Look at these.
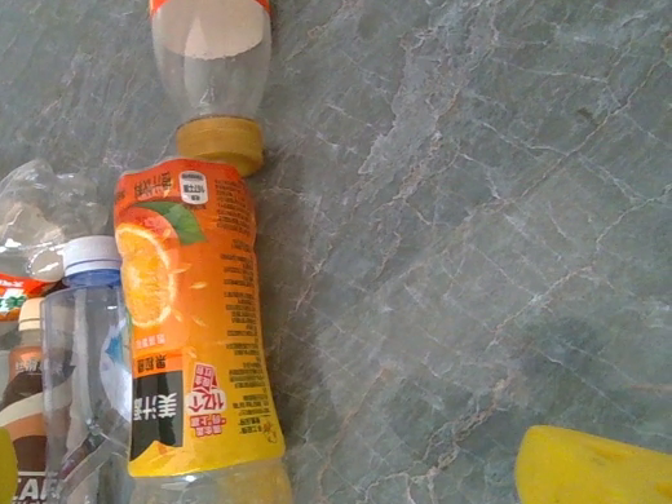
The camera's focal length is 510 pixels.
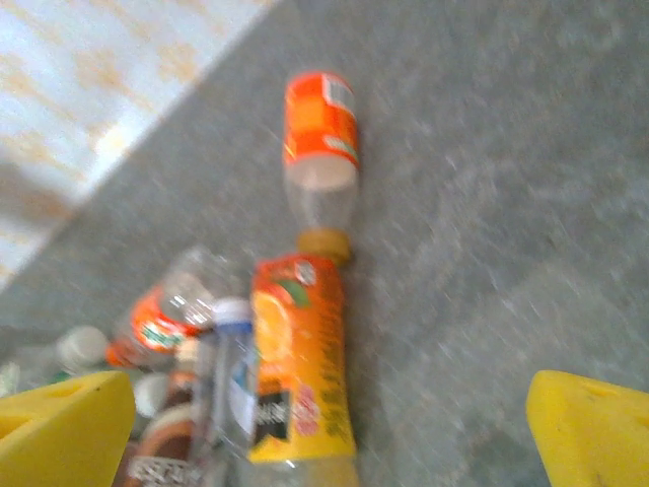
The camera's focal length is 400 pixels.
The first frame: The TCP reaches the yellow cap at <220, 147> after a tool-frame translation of 19 mm left, 20 mm up and 151 mm forward.
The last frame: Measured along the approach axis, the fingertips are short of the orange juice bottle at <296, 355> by 114 mm.
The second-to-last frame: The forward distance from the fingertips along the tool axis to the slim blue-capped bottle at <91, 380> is 111 mm.
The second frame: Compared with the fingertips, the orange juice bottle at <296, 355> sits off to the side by 19 mm left.
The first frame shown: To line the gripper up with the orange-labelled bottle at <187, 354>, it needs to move 29 mm left.
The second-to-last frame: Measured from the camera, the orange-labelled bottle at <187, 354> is 191 mm away.
